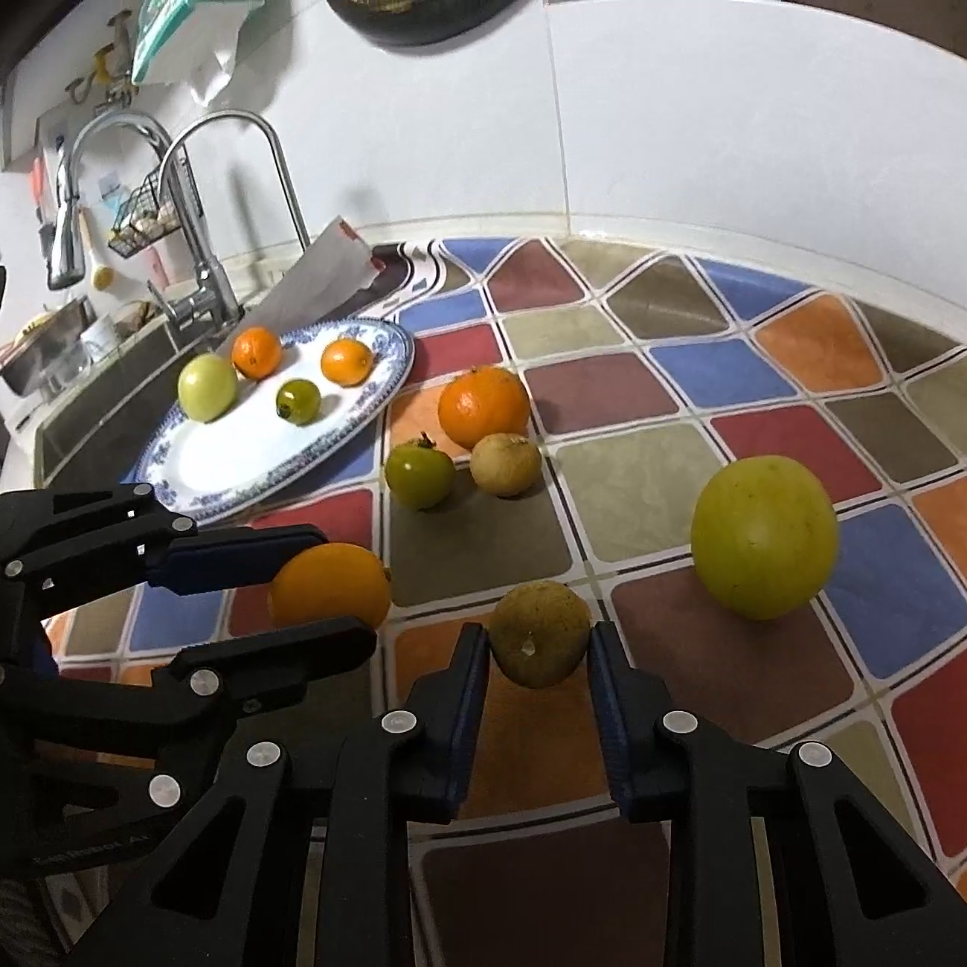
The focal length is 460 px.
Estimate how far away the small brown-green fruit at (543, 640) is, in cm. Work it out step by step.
Actual size ≈ 2.7 cm
Opposite edges: (528, 584), (555, 685)
Size in pixels = √((555 - 528)² + (685 - 584)²) = 105 px
Depth = focal length × actual size / size in pixels = 460 × 2.7 / 105 = 11.8 cm
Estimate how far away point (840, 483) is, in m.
0.178
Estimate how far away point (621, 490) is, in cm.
18.8
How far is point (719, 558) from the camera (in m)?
0.129
